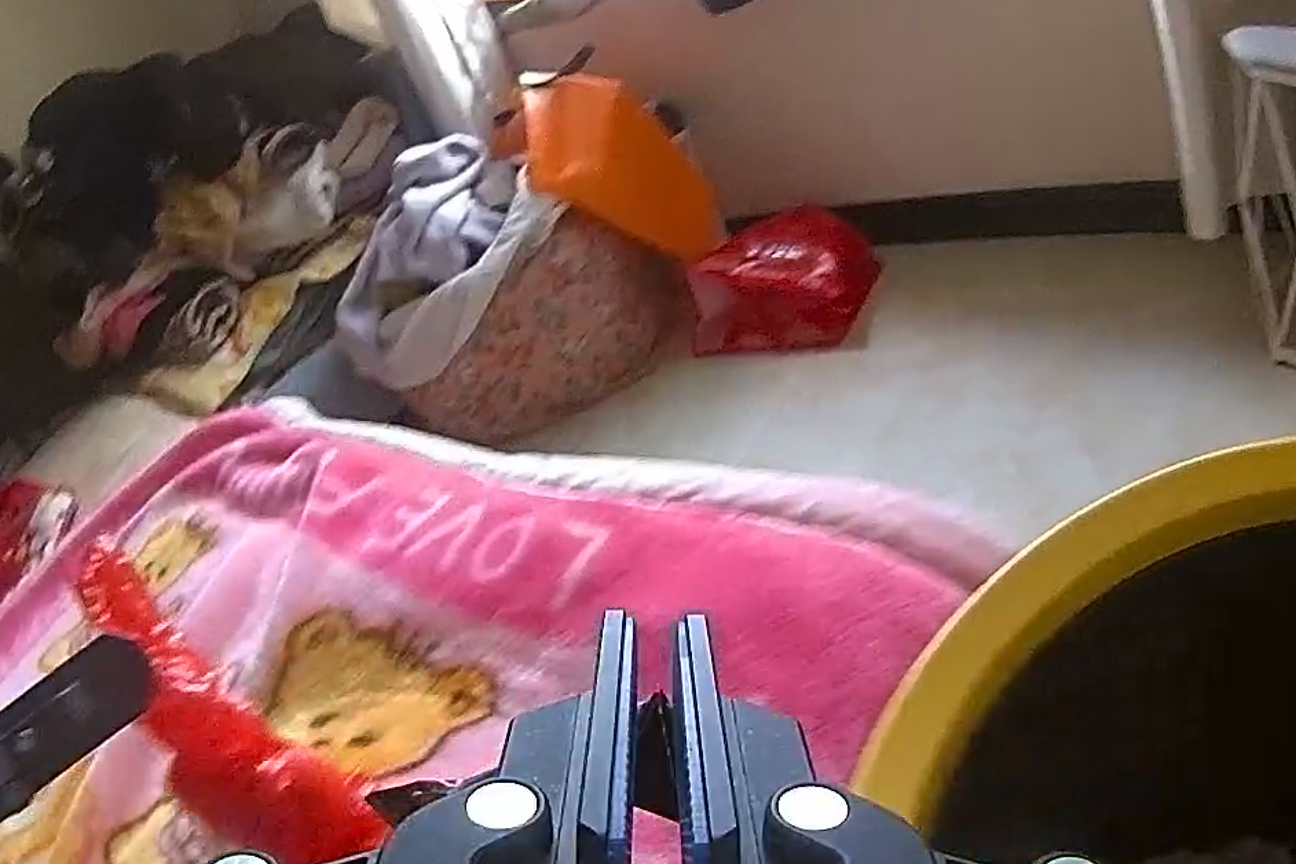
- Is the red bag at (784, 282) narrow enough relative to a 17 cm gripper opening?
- No
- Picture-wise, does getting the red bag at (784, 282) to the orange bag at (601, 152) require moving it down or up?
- Up
